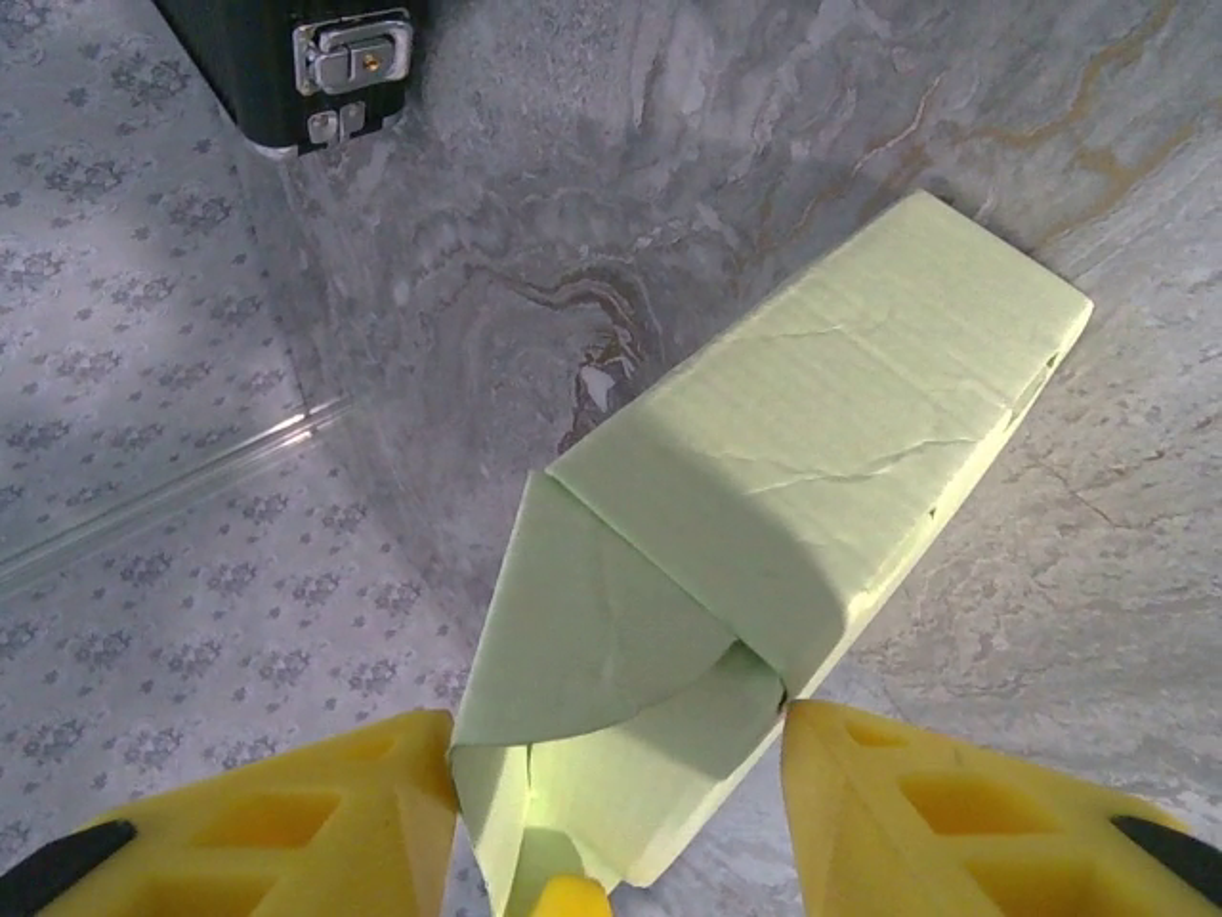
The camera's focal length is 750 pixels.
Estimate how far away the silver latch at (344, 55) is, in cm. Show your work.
Physical span ≈ 3.8 cm
Edge pixels: (295, 64), (409, 44)
Span in the image = √((409 - 295)² + (64 - 44)²) = 116 px
Distance = focal length · physical span / span in the image = 750 · 3.8 / 116 = 24.6 cm
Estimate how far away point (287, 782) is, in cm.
7.2
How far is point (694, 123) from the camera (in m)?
0.188
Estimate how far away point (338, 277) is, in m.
0.499
